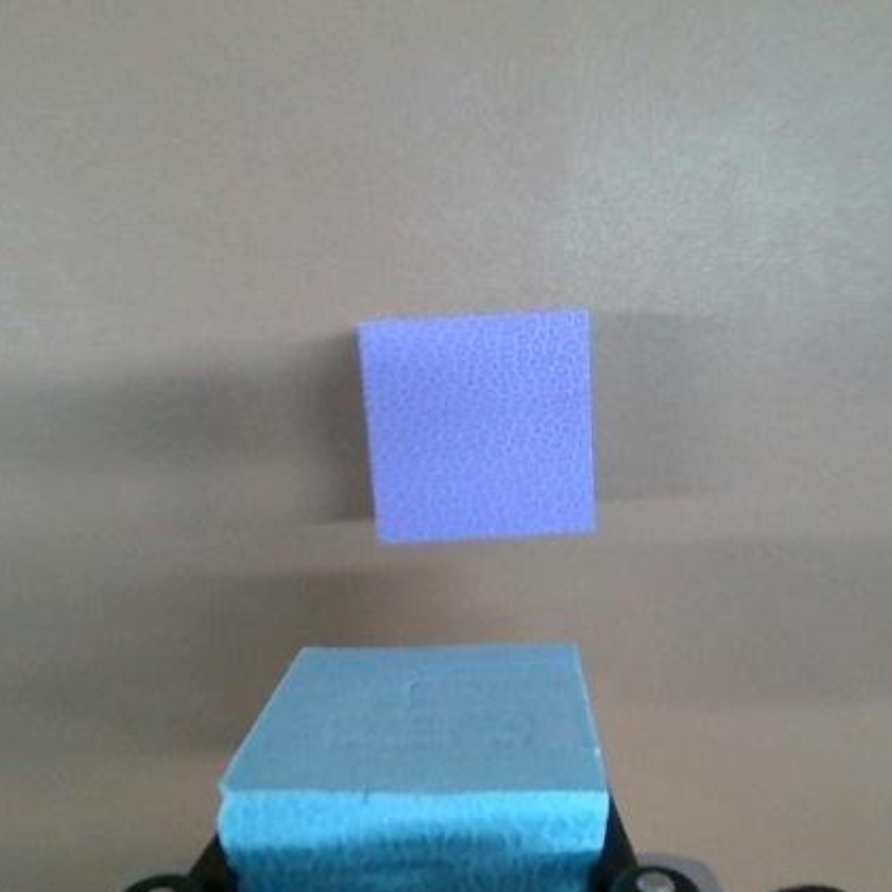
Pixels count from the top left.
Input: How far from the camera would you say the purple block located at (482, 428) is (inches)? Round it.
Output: 8 in.
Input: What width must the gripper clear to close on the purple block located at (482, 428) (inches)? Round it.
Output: 2 in.
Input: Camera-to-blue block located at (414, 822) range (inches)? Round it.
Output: 5 in.
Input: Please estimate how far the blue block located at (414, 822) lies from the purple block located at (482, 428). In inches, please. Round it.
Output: 4 in.
